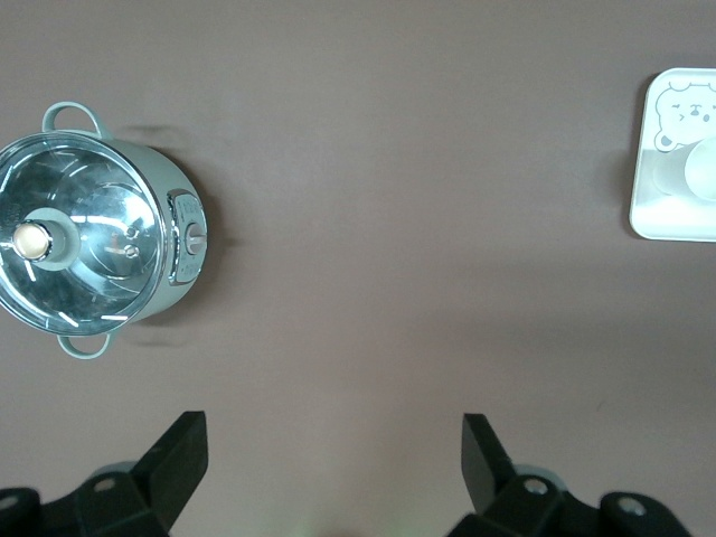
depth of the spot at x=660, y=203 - 58 centimetres
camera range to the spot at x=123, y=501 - 10 centimetres
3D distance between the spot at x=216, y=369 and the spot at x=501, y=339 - 43 centimetres
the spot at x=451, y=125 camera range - 59 centimetres
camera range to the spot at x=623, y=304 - 61 centimetres
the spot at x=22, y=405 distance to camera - 69 centimetres
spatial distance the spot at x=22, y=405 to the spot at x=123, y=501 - 79 centimetres
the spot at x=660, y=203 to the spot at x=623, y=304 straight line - 15 centimetres
